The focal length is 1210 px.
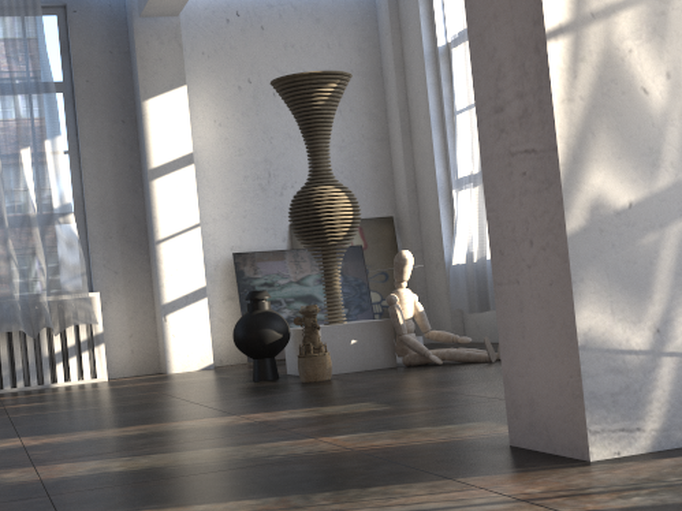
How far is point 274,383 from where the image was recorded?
28.8 ft

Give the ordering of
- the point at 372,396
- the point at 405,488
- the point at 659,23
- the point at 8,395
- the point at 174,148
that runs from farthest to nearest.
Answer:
the point at 174,148 > the point at 8,395 > the point at 372,396 > the point at 659,23 > the point at 405,488

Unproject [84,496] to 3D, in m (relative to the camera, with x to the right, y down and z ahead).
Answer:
(-0.85, 0.80, 4.00)

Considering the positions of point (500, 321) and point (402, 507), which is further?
point (500, 321)

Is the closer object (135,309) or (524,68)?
(524,68)

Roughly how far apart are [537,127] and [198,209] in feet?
29.0

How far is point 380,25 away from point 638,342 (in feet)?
31.8

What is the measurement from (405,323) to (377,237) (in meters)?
3.85

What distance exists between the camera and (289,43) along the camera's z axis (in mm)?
12755

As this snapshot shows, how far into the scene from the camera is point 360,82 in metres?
13.0

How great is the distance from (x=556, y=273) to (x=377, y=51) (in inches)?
377

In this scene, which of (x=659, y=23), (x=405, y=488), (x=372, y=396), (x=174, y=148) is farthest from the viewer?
(x=174, y=148)

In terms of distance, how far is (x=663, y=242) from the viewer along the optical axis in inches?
148

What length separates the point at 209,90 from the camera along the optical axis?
12.5 m

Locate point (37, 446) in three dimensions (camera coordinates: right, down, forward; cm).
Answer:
(-147, 92, 589)

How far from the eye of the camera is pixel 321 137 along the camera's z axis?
9.45m

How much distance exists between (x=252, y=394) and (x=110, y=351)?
4453 mm

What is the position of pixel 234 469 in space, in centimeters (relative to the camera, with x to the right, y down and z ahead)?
(-38, 76, 429)

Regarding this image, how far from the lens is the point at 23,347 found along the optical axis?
11461mm

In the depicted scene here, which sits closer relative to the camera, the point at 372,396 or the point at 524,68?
the point at 524,68

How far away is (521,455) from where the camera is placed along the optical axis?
3.90 meters

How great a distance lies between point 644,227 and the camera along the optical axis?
12.2 ft

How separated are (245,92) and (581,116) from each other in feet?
30.0
